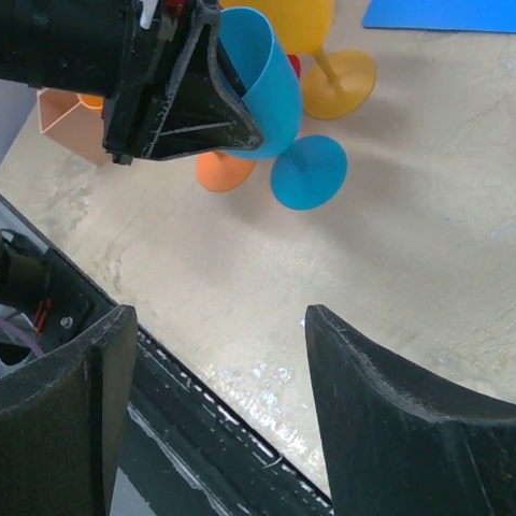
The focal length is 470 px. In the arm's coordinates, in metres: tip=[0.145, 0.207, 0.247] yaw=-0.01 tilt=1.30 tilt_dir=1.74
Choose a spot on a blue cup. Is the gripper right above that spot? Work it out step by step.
Blue cup: pixel (272, 99)
Going straight down, the gripper lands at: (400, 382)
Offset right in the image ≈ -0.023 m
Offset up in the image ≈ 0.160 m
Image right, in the arm's axes = (cos(yaw), sin(yaw)) = (cos(-0.01), sin(-0.01)) = (1.000, -0.010)
Image up, in the arm's axes = (-sin(yaw), cos(yaw)) = (0.010, 1.000)
Move = offset right · image right + offset up · image up = -0.023 · (1.000, -0.010) + 0.160 · (0.010, 1.000) = (-0.021, 0.160) m
New position = tip + move = (0.145, 0.207) + (-0.021, 0.160) = (0.124, 0.367) m
Distance to move = √((-0.021)² + 0.160²) = 0.161 m
Lined up (within 0.02 m)? 0.161 ≥ 0.02, so no
